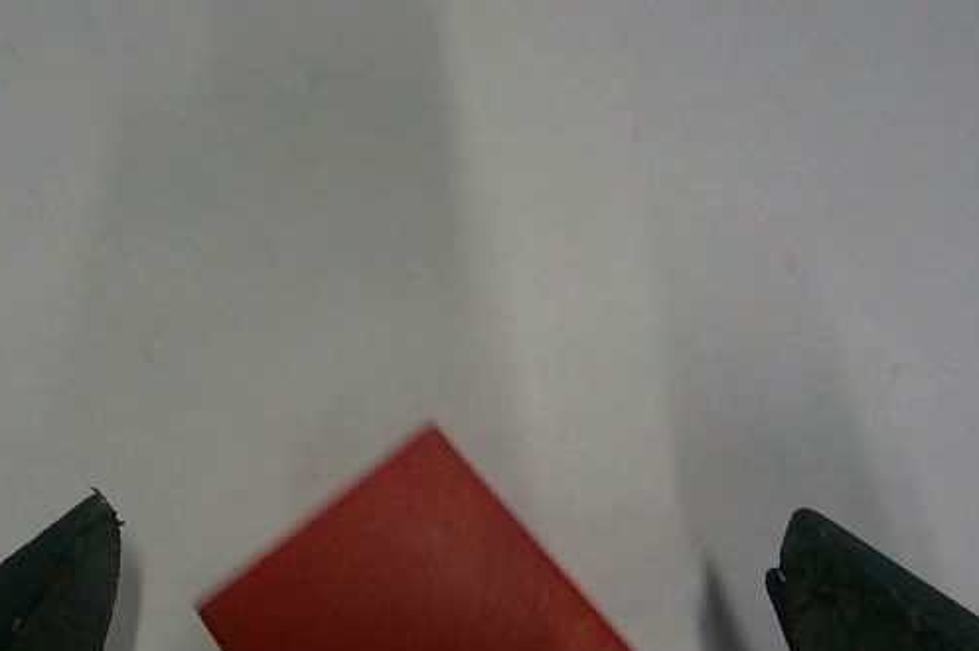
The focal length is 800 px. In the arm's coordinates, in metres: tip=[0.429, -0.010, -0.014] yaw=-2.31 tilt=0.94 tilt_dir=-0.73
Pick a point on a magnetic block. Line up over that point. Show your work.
Magnetic block: pixel (419, 638)
Where the gripper would land: (449, 531)
Offset right in the picture: about -0.005 m
Offset up in the picture: about -0.014 m
Picture right, in the arm's axes = (cos(yaw), sin(yaw)) = (cos(-2.31), sin(-2.31)) = (-0.674, -0.739)
Picture up, in the arm's axes = (-sin(yaw), cos(yaw)) = (0.739, -0.674)
Move = offset right * picture right + offset up * picture up = -0.005 * (-0.674, -0.739) + (-0.014) * (0.739, -0.674) = (-0.007, 0.013) m
Goal = tip + move = (0.429, -0.010) + (-0.007, 0.013) = (0.422, 0.003) m
Length of the move = sqrt((-0.007)^2 + 0.013^2) = 0.015 m
Lined up already (within 0.02 m)? 0.015 < 0.02, so yes
